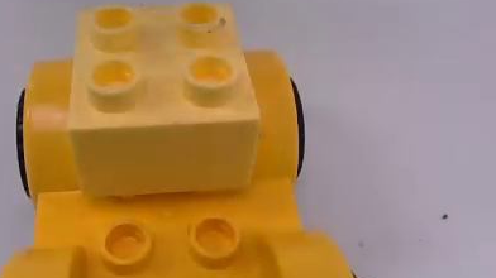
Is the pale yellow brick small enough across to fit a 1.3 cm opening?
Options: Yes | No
No
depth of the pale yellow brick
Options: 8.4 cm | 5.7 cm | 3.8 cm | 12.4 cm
8.4 cm
